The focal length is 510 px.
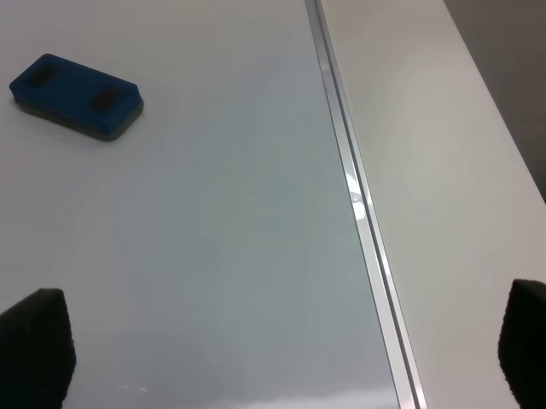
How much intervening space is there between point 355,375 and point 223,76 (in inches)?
12.19

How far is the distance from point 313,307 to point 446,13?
381 millimetres

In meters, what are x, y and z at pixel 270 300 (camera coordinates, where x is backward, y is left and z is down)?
(-0.351, 0.001, 0.063)

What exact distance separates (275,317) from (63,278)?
153 mm

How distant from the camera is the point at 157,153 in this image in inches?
17.31

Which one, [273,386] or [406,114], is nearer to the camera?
[273,386]

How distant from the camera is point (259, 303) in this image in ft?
1.146

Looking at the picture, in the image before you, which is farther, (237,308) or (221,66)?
(221,66)

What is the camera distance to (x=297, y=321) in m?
0.341

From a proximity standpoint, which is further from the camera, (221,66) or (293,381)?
(221,66)

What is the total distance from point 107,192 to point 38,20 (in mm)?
265

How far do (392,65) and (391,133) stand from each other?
0.095 m

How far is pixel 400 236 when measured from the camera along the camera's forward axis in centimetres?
38.3

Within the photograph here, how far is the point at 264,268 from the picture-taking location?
1.200 ft

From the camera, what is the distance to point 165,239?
0.384 metres

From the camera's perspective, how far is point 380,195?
0.407m

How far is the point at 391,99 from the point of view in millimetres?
475

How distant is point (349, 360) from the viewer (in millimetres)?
325

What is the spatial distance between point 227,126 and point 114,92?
0.101 m

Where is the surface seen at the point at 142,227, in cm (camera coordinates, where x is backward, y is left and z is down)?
(-39.2, 9.8, 1.5)

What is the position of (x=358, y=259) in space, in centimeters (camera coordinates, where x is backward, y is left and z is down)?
(-36.9, -6.3, 3.7)
